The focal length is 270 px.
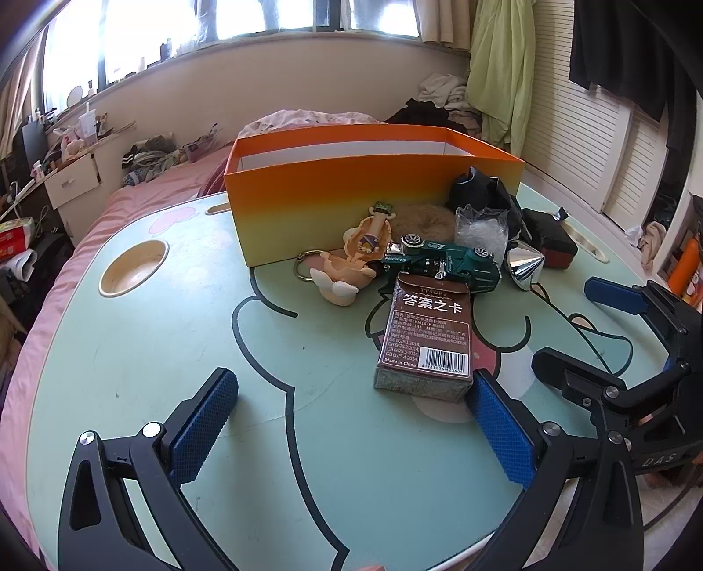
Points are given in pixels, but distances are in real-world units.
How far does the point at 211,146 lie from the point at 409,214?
4.332 feet

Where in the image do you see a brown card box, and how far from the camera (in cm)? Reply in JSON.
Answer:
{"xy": [429, 334], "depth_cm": 10.9}

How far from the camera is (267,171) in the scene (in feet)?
0.45

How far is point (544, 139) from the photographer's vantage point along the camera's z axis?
77.9 centimetres

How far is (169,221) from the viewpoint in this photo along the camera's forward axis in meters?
0.23

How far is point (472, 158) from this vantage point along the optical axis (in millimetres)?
167

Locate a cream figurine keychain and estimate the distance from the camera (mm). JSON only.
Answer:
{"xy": [347, 274], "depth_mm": 135}

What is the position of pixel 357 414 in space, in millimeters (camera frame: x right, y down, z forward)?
(3, 49, 103)

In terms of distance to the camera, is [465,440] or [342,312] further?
[342,312]

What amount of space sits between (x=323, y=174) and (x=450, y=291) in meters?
0.10

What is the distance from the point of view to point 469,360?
100mm

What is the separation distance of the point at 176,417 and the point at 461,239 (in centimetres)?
16.4

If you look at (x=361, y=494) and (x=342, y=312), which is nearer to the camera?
(x=361, y=494)

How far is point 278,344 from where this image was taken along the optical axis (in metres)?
0.13

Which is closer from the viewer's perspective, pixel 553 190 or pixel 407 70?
pixel 553 190

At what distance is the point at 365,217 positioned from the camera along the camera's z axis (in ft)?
0.58

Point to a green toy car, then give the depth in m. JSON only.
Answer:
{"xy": [444, 263], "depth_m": 0.140}

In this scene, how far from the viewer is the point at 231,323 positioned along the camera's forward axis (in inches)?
5.42

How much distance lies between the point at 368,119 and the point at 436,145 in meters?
0.70

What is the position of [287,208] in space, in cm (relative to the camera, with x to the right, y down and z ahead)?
(-3.8, -5.3, 15.7)
